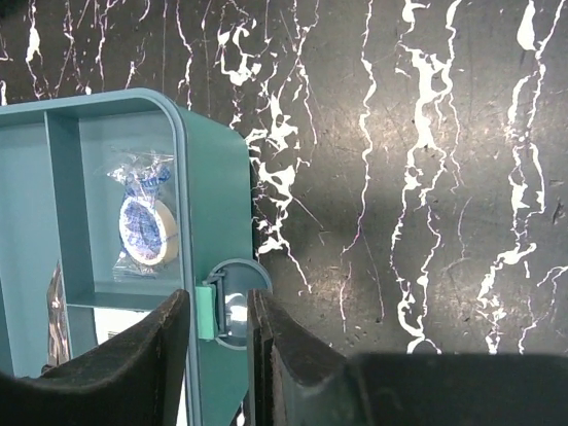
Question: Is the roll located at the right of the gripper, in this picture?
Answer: nope

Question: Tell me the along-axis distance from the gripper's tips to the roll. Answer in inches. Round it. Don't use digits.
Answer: two inches

